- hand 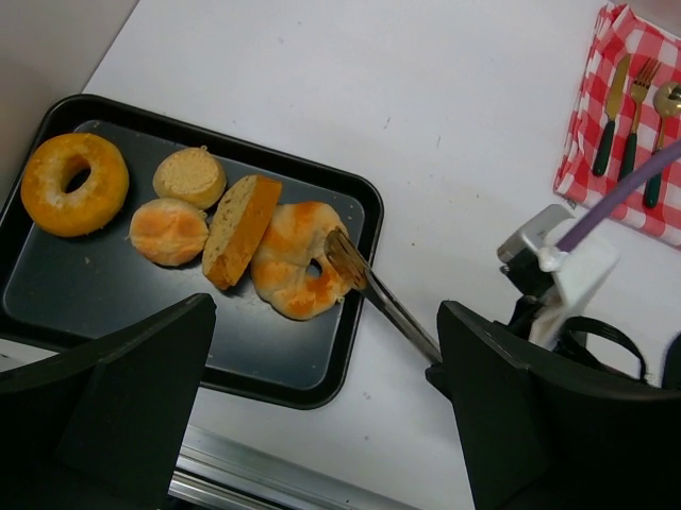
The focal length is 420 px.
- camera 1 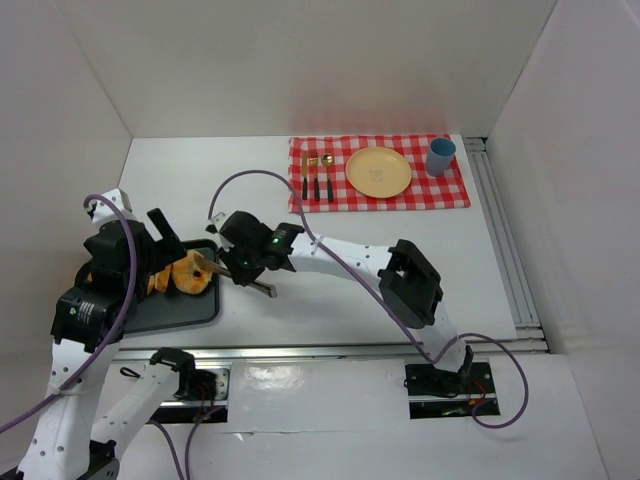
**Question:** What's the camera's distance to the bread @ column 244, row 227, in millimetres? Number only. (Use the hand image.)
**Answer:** 358

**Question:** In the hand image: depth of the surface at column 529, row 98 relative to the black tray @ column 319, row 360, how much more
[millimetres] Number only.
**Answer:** 104

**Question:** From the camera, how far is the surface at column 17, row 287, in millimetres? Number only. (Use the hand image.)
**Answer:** 380

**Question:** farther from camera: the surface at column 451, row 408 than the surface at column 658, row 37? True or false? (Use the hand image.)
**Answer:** false

